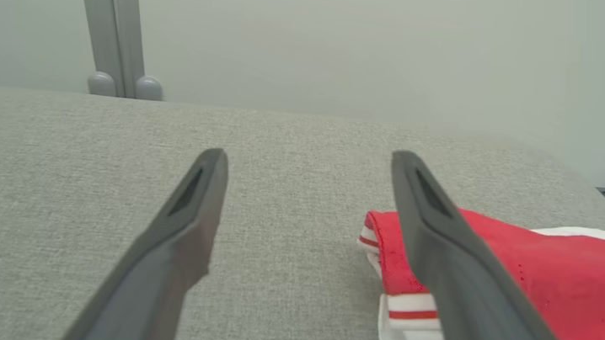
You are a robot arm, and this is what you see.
Find the garment. Give the pixel, then the depth in cm. Not visible? Then just say "unknown".
(599, 321), 17.1 cm
depth of point (96, 17) relative to point (281, 273), how much more
Around 34.3 cm.
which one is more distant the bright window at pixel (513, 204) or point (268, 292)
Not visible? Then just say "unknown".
unknown
Tell me the distance from the viewpoint to point (29, 169).
Around 27.8 cm.
